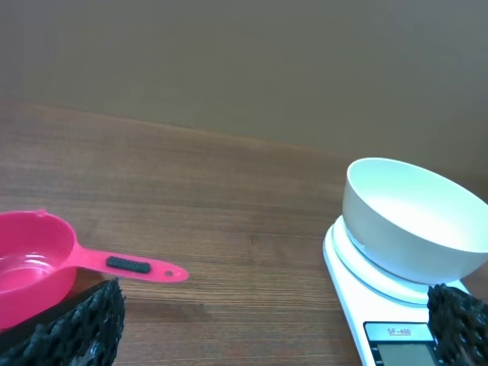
Query: quick check: the pink scoop cup left or right of the tool tip
Result: left
Query: What is the projected distance from the fingertips to the white scale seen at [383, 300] along the approach direction in inches? Digits only.
Result: 6.4
Query: Approach-axis distance from fingertips to the white bowl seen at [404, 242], please. Report lengths in inches. Digits only.
Result: 6.4
Query: Determine the axial distance between the fingertips and the pink scoop cup. Report lengths in inches. Digits only.
Result: 5.9
Query: left or right of the gripper, the white scale?
Result: right
Query: Would the gripper have to move left or right to meet the white bowl?
Result: right
